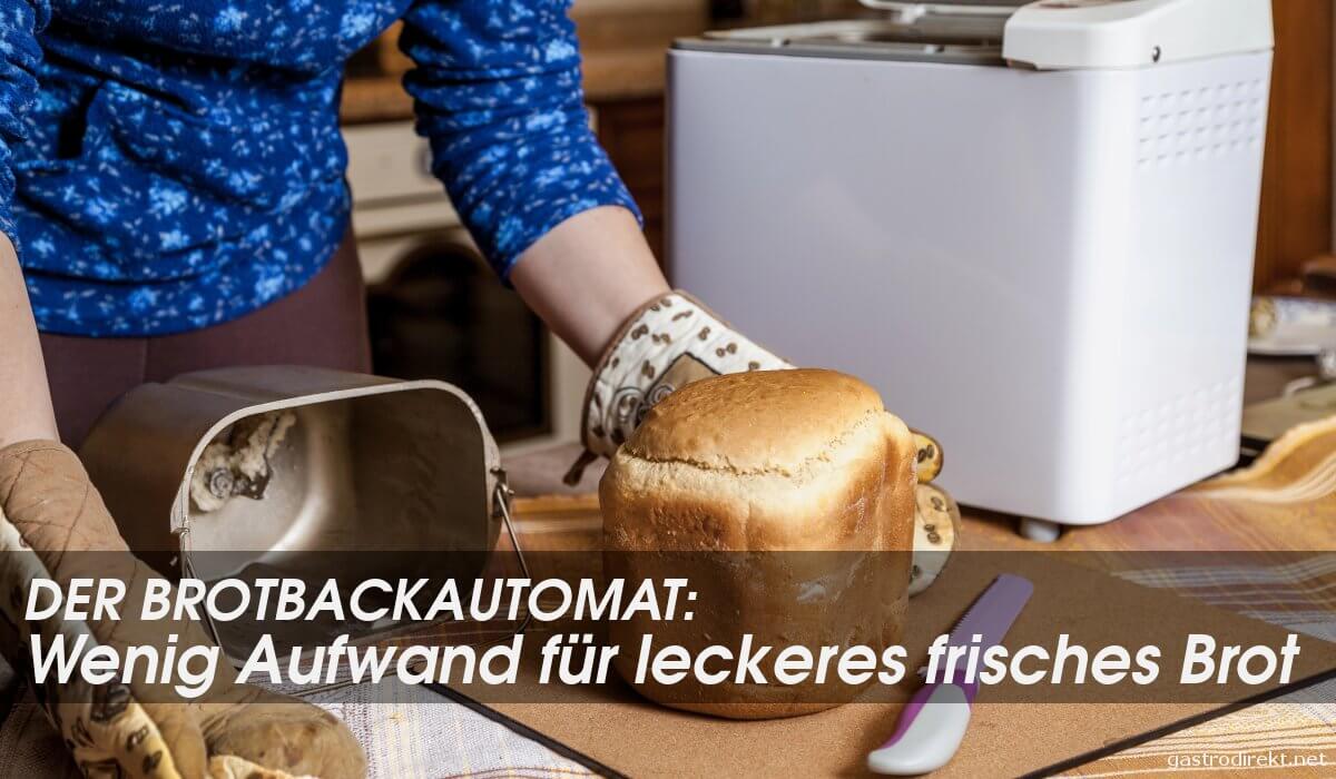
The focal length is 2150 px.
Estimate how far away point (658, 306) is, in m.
1.089
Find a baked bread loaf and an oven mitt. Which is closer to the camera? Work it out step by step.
Baked bread loaf: at (764, 528), depth ≈ 86.6 cm
Oven mitt: at (717, 352), depth ≈ 104.7 cm
Depths: 86.6 < 104.7
Closer to the camera: baked bread loaf
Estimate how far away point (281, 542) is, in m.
1.065
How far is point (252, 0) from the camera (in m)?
1.061
